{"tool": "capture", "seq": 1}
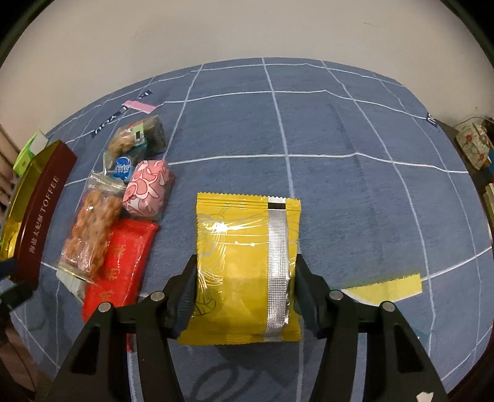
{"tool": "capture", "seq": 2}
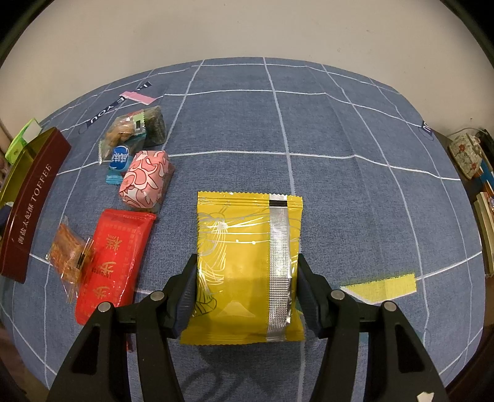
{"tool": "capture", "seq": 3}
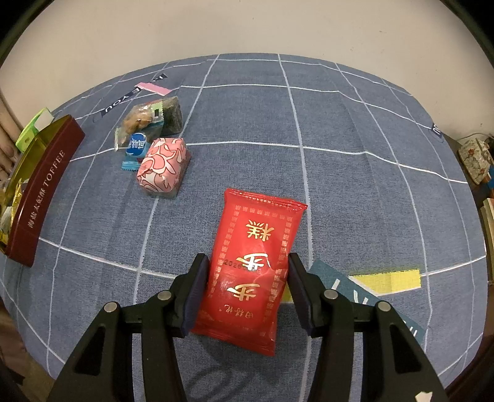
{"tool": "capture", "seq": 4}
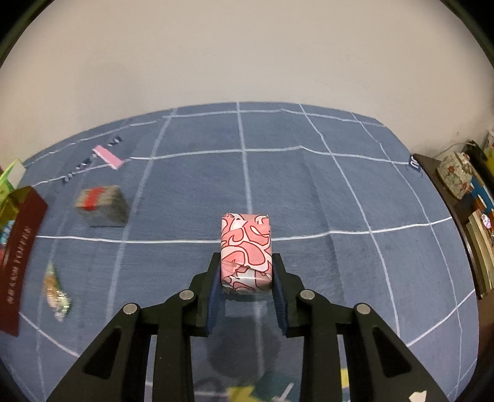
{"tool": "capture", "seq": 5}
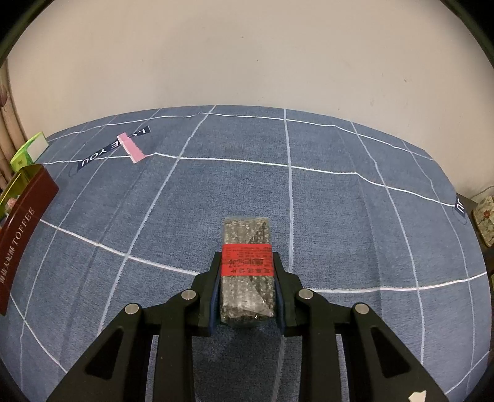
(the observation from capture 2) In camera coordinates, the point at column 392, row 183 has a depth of sixteen centimetres.
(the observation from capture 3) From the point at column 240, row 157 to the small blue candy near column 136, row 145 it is ten centimetres.
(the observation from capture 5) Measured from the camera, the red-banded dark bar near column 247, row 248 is ten centimetres away.
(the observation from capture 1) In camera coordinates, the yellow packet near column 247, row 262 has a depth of ten centimetres.
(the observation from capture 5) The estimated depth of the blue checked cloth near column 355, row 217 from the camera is fifteen centimetres.
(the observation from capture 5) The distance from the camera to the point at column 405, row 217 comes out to fifteen centimetres.
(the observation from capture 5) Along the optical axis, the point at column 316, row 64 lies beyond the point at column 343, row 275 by eleven centimetres.
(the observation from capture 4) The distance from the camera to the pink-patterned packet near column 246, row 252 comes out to eleven centimetres.
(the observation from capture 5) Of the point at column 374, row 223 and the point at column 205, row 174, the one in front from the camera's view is the point at column 374, row 223.
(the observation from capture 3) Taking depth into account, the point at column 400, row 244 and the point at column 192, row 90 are thirty-one centimetres apart.
